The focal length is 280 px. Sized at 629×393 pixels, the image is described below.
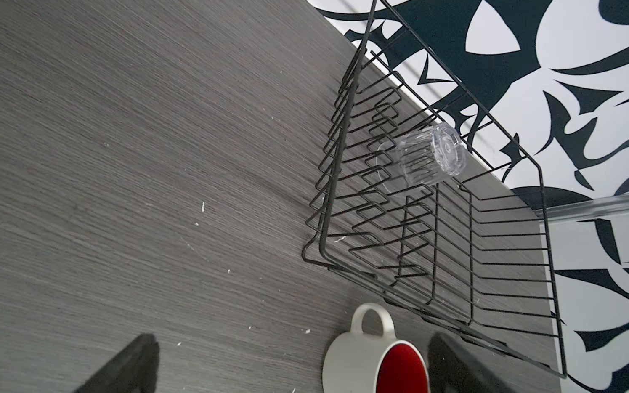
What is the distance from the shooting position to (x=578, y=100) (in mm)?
580

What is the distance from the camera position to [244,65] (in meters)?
0.357

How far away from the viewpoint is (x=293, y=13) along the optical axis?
1.426 ft

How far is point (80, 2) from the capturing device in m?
0.253

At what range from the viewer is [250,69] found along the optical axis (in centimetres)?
36.1

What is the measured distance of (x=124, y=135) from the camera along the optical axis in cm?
25.3

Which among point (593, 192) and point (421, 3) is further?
point (593, 192)

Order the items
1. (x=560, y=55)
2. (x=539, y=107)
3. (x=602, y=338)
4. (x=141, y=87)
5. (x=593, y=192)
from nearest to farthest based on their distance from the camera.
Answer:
(x=141, y=87), (x=560, y=55), (x=539, y=107), (x=602, y=338), (x=593, y=192)

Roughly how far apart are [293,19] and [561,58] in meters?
0.465

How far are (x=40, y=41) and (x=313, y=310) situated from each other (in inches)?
14.52

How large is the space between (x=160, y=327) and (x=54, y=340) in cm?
7.3

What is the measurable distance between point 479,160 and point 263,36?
62.1 centimetres

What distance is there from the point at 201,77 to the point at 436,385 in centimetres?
33.6

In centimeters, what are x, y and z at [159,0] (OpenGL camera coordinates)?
(-17.9, 21.1, -30.4)

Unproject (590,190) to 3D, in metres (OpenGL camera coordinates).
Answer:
(0.702, 0.014, -0.785)

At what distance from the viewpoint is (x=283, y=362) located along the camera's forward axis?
0.989 feet

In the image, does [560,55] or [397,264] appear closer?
[397,264]

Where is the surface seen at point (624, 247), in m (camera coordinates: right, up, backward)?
(0.744, -0.116, -0.752)

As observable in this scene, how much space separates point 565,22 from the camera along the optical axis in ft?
1.544

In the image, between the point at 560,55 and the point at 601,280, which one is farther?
the point at 601,280

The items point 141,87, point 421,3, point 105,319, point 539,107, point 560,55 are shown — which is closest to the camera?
point 105,319

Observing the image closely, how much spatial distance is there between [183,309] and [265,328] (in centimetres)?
8.9

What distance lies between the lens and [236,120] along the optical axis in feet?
1.088
